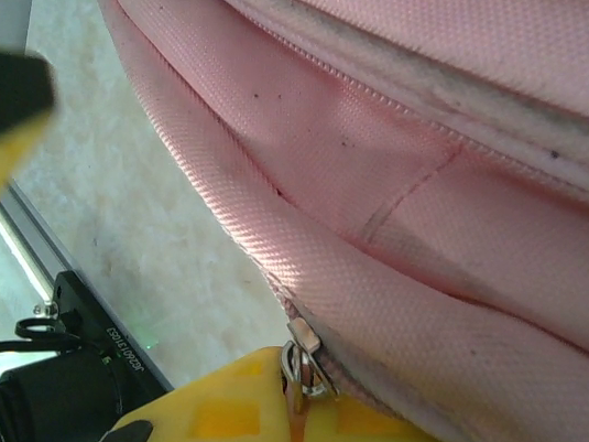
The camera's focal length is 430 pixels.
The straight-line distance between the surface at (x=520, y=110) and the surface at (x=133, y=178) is 10.2 inches.
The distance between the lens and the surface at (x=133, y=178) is 11.1 inches.
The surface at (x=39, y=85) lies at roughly 3.7 inches from the camera.
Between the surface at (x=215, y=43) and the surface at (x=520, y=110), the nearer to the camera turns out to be the surface at (x=520, y=110).
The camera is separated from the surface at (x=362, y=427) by 2.5 inches.
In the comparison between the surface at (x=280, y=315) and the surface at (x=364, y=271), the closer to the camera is the surface at (x=364, y=271).
